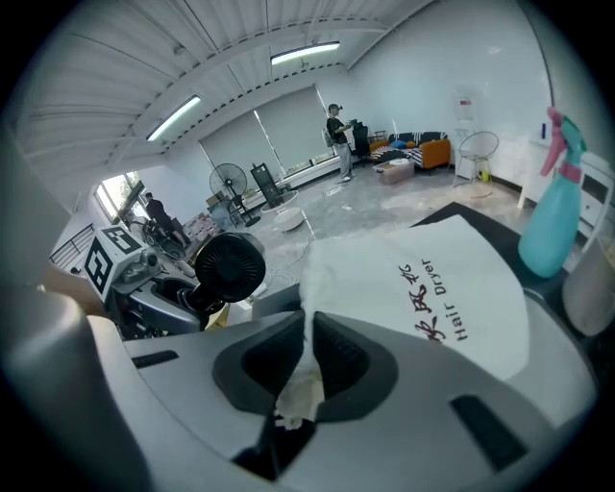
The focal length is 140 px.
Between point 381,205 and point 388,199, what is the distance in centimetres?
16.2

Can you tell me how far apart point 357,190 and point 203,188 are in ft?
13.670

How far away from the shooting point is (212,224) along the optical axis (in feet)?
11.805

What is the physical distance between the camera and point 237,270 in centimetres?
14.0

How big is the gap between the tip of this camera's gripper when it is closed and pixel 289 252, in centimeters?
162.7

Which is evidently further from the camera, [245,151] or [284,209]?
[245,151]

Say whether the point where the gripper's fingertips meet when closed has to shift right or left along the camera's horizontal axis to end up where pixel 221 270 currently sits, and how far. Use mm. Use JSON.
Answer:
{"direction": "left", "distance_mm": 84}

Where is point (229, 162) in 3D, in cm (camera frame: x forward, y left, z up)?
(340.2, 221.6, 220.7)

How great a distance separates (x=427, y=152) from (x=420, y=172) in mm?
391

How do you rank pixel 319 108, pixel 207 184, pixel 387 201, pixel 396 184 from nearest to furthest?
1. pixel 387 201
2. pixel 396 184
3. pixel 319 108
4. pixel 207 184

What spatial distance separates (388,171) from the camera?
1.891m

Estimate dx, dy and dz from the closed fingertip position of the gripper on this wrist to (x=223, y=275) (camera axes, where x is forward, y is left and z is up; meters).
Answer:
(0.030, 0.083, 0.019)

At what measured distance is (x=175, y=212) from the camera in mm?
3534

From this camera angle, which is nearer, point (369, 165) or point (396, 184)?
point (396, 184)

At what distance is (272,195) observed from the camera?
3.444m

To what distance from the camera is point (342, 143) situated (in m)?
2.627

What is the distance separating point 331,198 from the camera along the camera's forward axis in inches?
97.04

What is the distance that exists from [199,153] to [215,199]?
54.92 inches

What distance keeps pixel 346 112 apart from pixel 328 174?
178.6 cm

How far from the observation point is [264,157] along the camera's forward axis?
3.494 meters

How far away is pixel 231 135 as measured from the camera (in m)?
3.030

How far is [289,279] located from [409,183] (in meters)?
2.183

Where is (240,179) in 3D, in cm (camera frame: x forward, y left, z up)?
(269.4, 142.5, 131.8)

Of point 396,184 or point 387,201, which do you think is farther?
point 396,184

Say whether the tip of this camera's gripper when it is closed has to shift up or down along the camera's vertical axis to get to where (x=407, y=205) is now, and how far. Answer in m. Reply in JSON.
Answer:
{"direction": "up", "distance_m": 0.500}

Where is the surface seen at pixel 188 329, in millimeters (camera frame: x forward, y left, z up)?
(120, 135, -96)

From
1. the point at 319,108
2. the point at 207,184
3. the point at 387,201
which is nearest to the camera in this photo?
the point at 387,201
